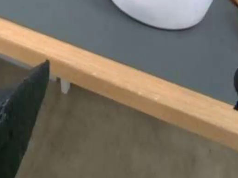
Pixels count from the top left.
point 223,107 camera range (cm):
27
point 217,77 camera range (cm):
30
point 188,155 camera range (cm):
115
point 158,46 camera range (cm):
32
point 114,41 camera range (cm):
31
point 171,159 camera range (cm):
112
